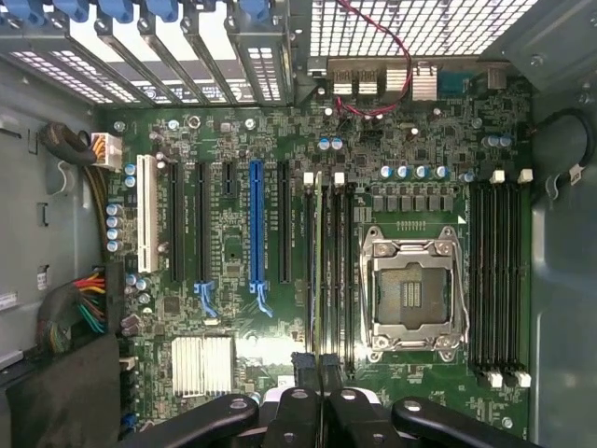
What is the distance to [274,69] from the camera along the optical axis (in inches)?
8.33

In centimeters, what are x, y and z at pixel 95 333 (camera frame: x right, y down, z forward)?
(-14.2, 7.4, 25.5)

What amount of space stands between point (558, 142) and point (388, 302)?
0.163 m

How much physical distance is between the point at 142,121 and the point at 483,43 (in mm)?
244

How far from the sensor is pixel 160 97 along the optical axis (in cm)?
26.2

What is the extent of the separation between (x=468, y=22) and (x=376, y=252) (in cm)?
15.6

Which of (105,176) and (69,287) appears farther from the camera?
(105,176)

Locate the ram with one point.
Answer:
(318, 260)

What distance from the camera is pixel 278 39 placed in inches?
6.90

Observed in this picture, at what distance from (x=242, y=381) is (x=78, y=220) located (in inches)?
6.70

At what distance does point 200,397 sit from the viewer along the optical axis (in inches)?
11.19

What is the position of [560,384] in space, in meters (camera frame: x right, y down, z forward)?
(0.183, 0.108, 0.253)

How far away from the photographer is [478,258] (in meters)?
0.276

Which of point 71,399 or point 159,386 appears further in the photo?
point 159,386

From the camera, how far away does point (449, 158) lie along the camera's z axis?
279mm

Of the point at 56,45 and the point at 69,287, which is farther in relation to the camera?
the point at 69,287

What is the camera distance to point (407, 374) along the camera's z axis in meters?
0.283

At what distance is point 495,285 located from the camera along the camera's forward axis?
279 mm

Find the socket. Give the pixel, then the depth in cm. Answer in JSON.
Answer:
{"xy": [410, 293], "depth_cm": 27.9}
